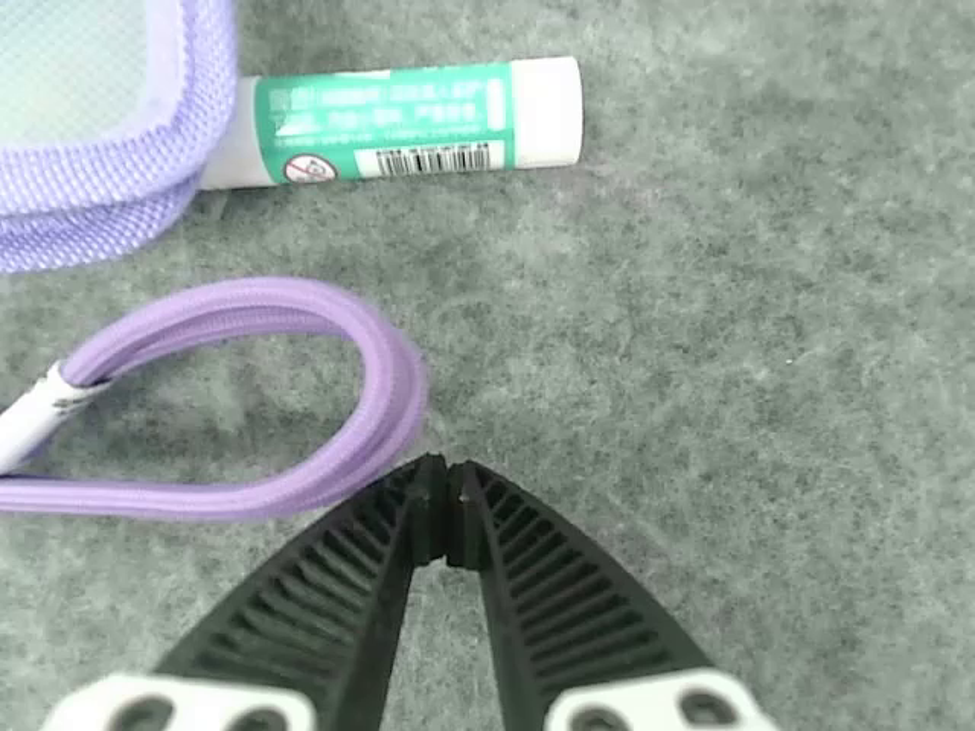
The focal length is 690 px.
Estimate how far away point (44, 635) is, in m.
0.129
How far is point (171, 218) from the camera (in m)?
0.118
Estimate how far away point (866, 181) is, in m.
0.142
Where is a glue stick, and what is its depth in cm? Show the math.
Position in the image: (396, 128)
Edge pixels: (387, 71), (394, 175)
Apparent span = √((394 - 387)² + (175 - 71)²) = 104 px
Actual span ≈ 1.9 cm
Depth = focal length · actual span / apparent span = 690 · 1.9 / 104 = 12.6 cm
